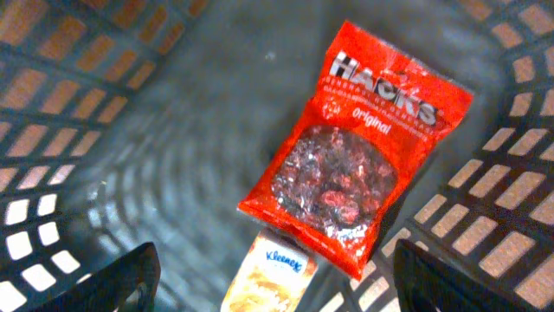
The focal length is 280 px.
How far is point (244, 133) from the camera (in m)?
0.238
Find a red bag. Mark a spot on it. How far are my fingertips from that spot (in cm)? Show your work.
Where the fingertips would meet: pixel (274, 256), depth ≈ 9.5 cm
Red bag: pixel (385, 108), depth ≈ 19.7 cm
Forward = object depth - fingertip depth = 19.7 - 9.5 = 10.2 cm
Right of the fingertips ≈ 7.7 cm
Down from the fingertips ≈ -6.7 cm
Total distance = sqrt(forward^2 + right^2 + down^2) = sqrt(10.2^2 + 7.7^2 + (-6.7)^2) = 14.4 cm
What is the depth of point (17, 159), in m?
0.182
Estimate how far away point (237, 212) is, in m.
0.243
